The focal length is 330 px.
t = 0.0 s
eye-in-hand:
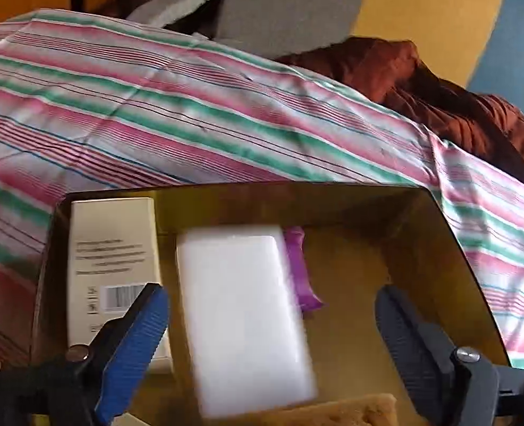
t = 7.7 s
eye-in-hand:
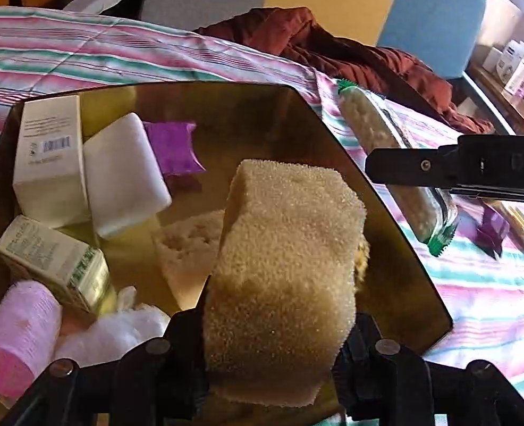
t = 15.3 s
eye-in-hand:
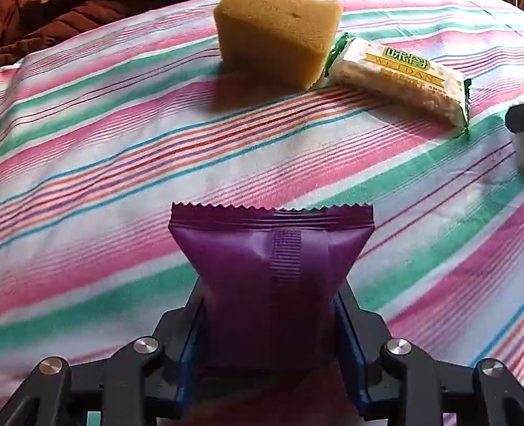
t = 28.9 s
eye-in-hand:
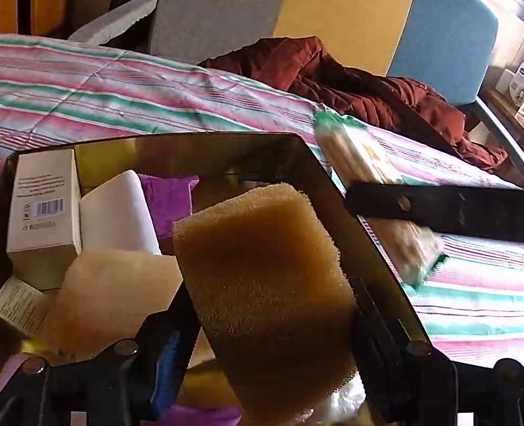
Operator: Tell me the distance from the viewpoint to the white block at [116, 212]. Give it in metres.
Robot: 0.225 m
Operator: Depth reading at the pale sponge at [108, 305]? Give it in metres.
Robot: 0.145 m
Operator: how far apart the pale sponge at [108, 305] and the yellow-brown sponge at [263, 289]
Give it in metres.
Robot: 0.096 m
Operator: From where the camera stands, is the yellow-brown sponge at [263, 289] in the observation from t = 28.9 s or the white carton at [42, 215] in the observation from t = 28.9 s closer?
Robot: the yellow-brown sponge
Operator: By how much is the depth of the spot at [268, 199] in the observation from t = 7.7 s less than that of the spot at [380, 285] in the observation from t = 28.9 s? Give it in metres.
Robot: 0.147 m
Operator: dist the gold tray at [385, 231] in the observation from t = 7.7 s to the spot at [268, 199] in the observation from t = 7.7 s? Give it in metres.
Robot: 0.180 m
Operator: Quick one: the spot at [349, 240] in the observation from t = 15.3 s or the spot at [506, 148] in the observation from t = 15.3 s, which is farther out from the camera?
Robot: the spot at [506, 148] in the observation from t = 15.3 s
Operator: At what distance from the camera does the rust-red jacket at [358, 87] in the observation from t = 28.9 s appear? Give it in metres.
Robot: 0.594 m
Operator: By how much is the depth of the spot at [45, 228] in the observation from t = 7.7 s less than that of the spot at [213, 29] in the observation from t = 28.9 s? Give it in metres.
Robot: 0.697 m
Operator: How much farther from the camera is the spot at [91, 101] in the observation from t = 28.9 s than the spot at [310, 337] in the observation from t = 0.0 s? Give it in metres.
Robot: 0.154 m
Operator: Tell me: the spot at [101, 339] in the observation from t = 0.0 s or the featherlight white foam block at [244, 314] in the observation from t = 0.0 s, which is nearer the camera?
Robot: the spot at [101, 339] in the observation from t = 0.0 s
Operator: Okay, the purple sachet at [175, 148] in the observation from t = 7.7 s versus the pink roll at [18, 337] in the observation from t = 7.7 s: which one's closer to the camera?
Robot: the pink roll
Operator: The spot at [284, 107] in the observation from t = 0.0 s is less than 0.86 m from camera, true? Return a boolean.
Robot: true
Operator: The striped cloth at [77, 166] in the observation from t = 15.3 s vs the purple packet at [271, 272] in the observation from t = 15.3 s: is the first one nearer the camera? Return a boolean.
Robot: false
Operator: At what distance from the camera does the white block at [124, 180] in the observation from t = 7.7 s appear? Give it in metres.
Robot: 0.216 m
